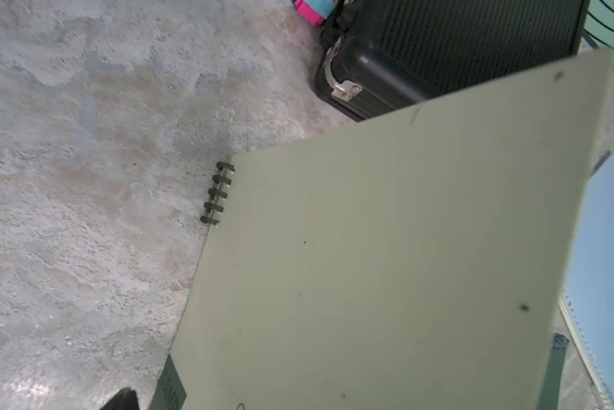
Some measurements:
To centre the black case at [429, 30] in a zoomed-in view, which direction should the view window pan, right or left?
Right
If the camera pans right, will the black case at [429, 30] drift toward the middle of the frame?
Yes
